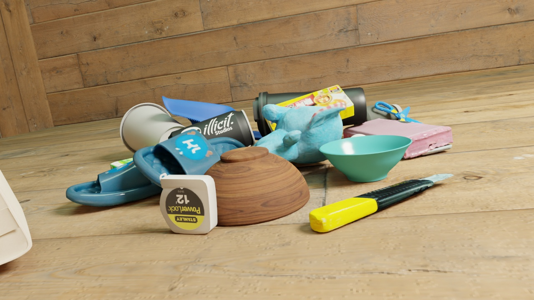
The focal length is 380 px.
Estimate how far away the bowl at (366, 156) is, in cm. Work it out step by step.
Edges: (319, 148), (410, 145)
True size ≈ 12.4 cm
Size in the image = √((410 − 319)² + (148 − 145)²) = 91 px
Distance = focal length × true size / size in the image = 380 × 12.4 / 91 = 51.8 cm
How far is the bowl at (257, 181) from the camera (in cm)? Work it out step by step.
Edges: (217, 209), (308, 186)
True size ≈ 11.8 cm
Size in the image = √((308 − 217)² + (209 − 186)²) = 94 px
Distance = focal length × true size / size in the image = 380 × 11.8 / 94 = 47.7 cm
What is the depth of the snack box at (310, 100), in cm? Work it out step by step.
Edges: (267, 120), (353, 105)
True size ≈ 16.1 cm
Size in the image = √((353 − 267)² + (120 − 105)²) = 87 px
Distance = focal length × true size / size in the image = 380 × 16.1 / 87 = 70.3 cm
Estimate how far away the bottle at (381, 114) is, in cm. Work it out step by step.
Edges: (366, 111), (402, 110)
True size ≈ 7.9 cm
Size in the image = √((402 − 366)² + (111 − 110)²) = 36 px
Distance = focal length × true size / size in the image = 380 × 7.9 / 36 = 83.4 cm
